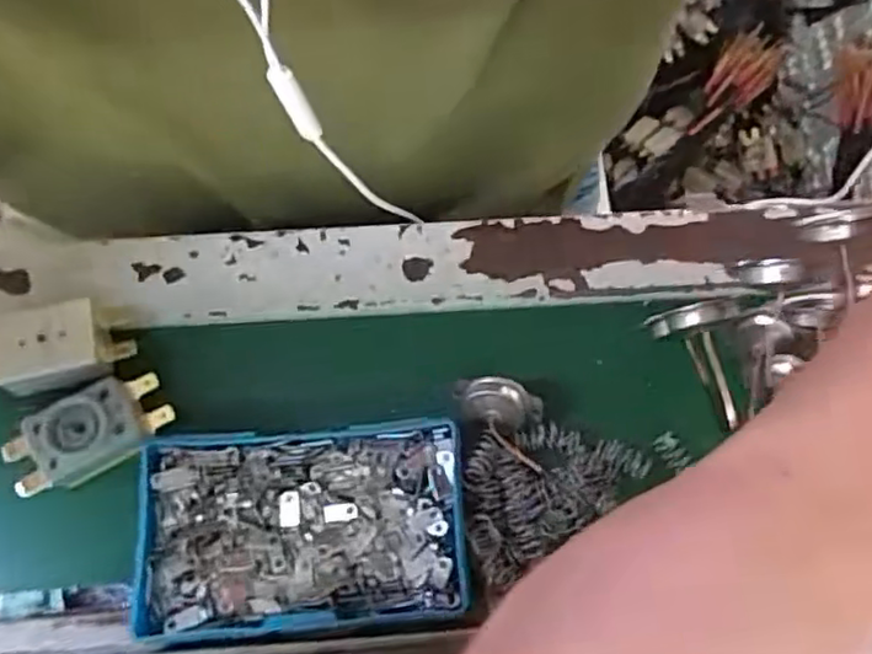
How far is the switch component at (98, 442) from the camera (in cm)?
28.9
